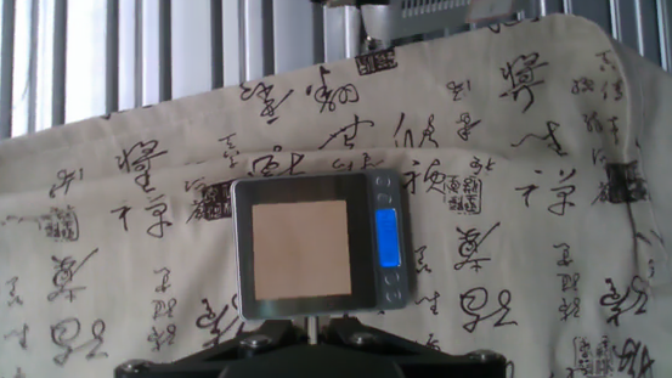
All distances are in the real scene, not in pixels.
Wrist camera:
* **Distance (the spot at [309, 116], the spot at [182, 230]):** 4.8 in.
* **3D distance between the spot at [484, 40] and the spot at [552, 68]:** 2.2 in.
* **range to the spot at [484, 40]:** 16.3 in.
* **depth at the spot at [440, 168]:** 15.7 in.
* **estimated depth of the spot at [552, 68]:** 16.5 in.
* **the spot at [254, 56] depth estimate:** 16.3 in.
* **the spot at [20, 264] camera distance:** 15.1 in.
* **the spot at [182, 230] depth estimate:** 15.1 in.
